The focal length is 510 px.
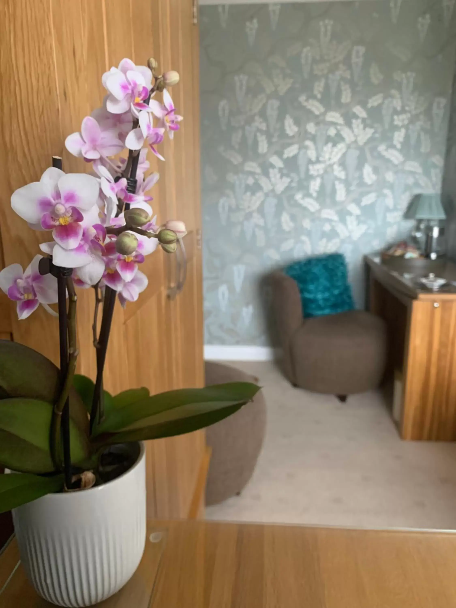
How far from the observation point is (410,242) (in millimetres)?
3354

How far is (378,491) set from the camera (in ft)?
7.00

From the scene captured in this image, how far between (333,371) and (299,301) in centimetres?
45

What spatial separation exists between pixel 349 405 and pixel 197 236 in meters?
1.69

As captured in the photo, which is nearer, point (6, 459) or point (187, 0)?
point (6, 459)

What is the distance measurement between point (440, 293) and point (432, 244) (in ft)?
2.83

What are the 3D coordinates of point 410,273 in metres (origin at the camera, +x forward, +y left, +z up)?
(2.76, -0.99, 0.16)

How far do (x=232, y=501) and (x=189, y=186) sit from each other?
130 centimetres

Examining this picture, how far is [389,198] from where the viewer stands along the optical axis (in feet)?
10.9

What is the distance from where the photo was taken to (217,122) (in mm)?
3279

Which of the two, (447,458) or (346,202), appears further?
(346,202)

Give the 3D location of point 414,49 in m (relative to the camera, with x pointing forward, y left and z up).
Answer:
(3.09, -1.13, 1.55)

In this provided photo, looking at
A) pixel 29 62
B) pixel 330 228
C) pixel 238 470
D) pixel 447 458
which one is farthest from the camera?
pixel 330 228

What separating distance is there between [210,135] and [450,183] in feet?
5.07

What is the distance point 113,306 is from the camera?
0.51 meters

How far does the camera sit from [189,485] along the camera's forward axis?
1.55 meters

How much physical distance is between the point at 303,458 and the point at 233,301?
4.75ft

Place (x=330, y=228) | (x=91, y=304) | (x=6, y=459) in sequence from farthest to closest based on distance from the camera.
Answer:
(x=330, y=228)
(x=91, y=304)
(x=6, y=459)

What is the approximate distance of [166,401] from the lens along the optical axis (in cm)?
55

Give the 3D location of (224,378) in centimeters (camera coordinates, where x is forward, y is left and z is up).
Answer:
(201, 1, -30)

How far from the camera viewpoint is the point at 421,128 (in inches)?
126

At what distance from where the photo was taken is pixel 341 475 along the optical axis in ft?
7.39

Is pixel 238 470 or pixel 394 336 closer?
pixel 238 470
